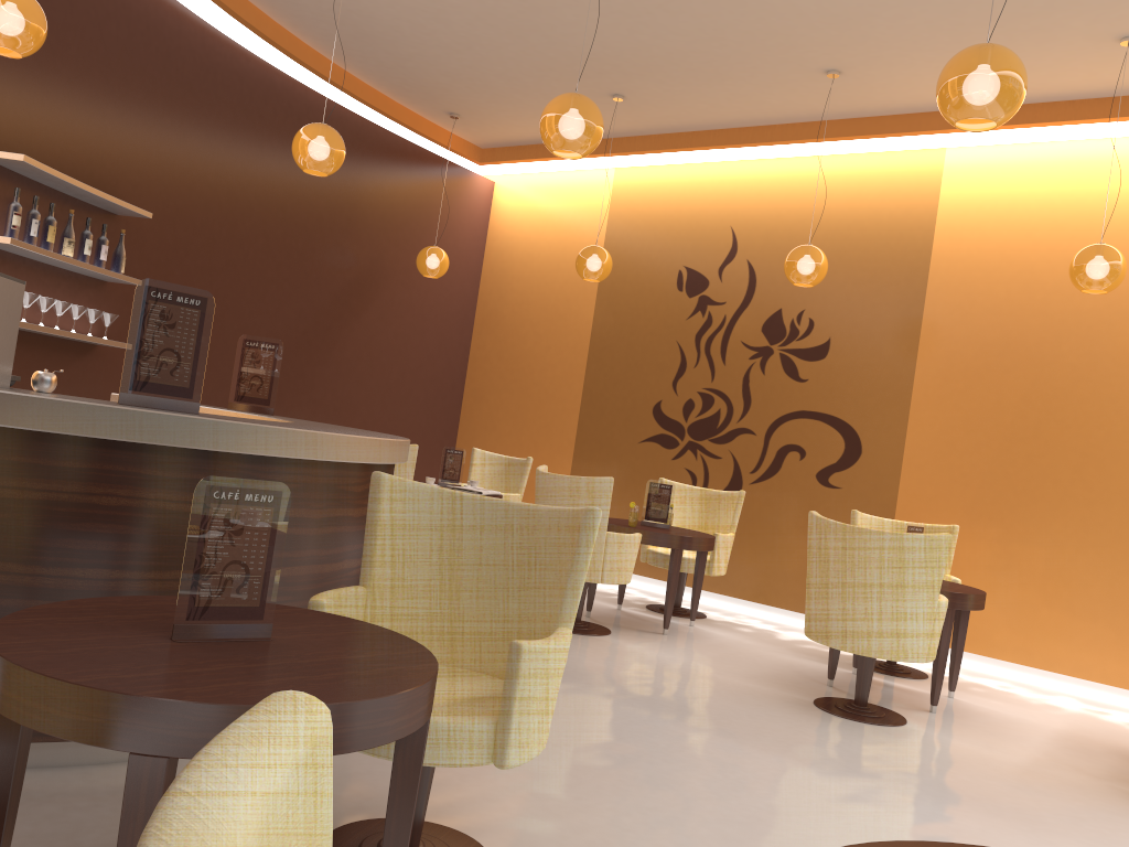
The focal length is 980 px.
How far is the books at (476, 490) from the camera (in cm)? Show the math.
Opposite edges: (443, 486), (502, 497)
Real size ~ 48.4 cm
Size in pixels = sqrt((502 - 443)**2 + (497 - 486)**2) = 60 px
Distance = focal length * real size / size in pixels = 980 * 48.4 / 60 = 790.5 cm
